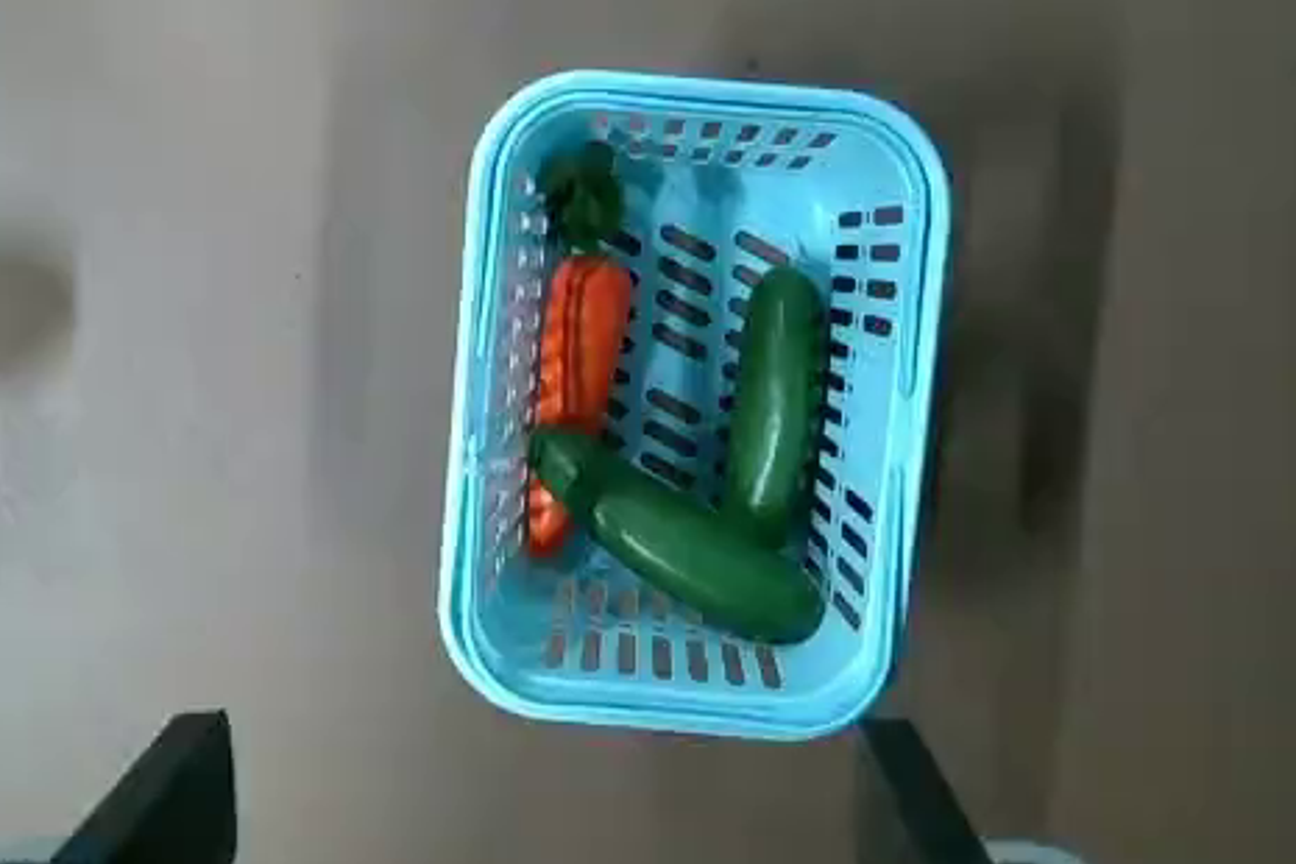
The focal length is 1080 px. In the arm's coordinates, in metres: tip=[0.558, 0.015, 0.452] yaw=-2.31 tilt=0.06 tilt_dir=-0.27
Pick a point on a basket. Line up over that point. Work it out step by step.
Basket: pixel (700, 98)
Where the gripper would land: (619, 395)
Error right in the picture ≈ 0.038 m
Error up in the picture ≈ 0.138 m
Picture right, in the arm's axes = (cos(yaw), sin(yaw)) = (cos(-2.31), sin(-2.31)) = (-0.674, -0.739)
Picture up, in the arm's axes = (-sin(yaw), cos(yaw)) = (0.739, -0.674)
Move = error right × picture right + error up × picture up = 0.038 × (-0.674, -0.739) + 0.138 × (0.739, -0.674) = (0.076, -0.121) m
Target = tip + move = (0.558, 0.015) + (0.076, -0.121) = (0.634, -0.106) m
Length of the move = √(0.076² + (-0.121)²) = 0.143 m
Lined up already (within 0.02 m)? 0.143 ≥ 0.02, so no
